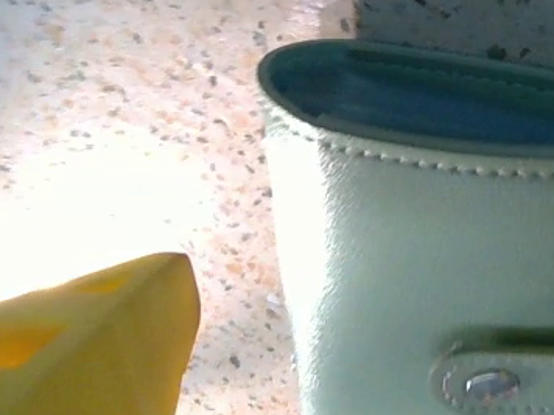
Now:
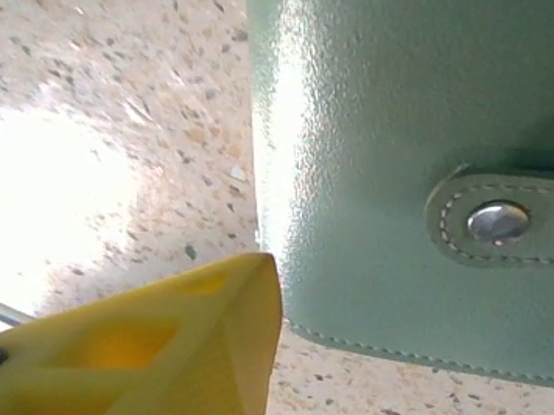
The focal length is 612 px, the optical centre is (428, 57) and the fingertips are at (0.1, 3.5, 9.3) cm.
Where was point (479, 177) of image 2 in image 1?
[471, 354]
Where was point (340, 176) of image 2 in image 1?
[352, 349]
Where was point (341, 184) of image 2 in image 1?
[354, 355]
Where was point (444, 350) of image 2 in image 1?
out of view
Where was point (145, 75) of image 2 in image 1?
[189, 220]
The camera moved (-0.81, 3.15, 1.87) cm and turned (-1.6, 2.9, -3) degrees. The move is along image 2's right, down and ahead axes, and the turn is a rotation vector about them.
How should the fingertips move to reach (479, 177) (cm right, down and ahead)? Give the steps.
Match in image 1: (471, 354)
Lens distortion: small
Corrected for the turn = (471, 354) rotated by (1.6, -2.9, 3) degrees = (425, 334)
Shift in y = 334 - 177 = 157 px
Pixels from centre = 334 - 57 = 277 px
Depth = (focal length * move down - pixels from centre * move ahead) / shift = (612 * 3.15 - 277 * 1.87) / 157 = (1927.8 - 517.99) / 157 = 1409.81 / 157 = 9.0 cm
Right of the camera = (x - centre x) * depth / focal length = (479 - 428) * 9.0 / 612 = 0.8 cm
Down from the camera = (y - centre y) * depth / focal length = (177 - 57) * 9.0 / 612 = 1.8 cm
From the fingertips = (right, down, depth) - fingertips = (0.8, 1.8, 9.0) - (0.1, 3.5, 9.3) = (0.7, -1.7, -0.3) cm
Between the fingers? maybe
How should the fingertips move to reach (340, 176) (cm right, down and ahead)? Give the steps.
Match in image 1: (352, 349)
Lens distortion: small
Corrected for the turn = (352, 349) rotated by (1.6, -2.9, 3) degrees = (307, 325)
Shift in y = 325 - 176 = 149 px
Pixels from centre = 325 - 57 = 268 px
Depth = (focal length * move down - pixels from centre * move ahead) / shift = (612 * 3.15 - 268 * 1.87) / 149 = (1927.8 - 501.16) / 149 = 1426.64 / 149 = 9.6 cm
Right of the camera = (x - centre x) * depth / focal length = (340 - 428) * 9.6 / 612 = -1.4 cm
Down from the camera = (y - centre y) * depth / focal length = (176 - 57) * 9.6 / 612 = 1.9 cm
From the fingertips = (right, down, depth) - fingertips = (-1.4, 1.9, 9.6) - (0.1, 3.5, 9.3) = (-1.5, -1.6, 0.3) cm
Between the fingers? maybe
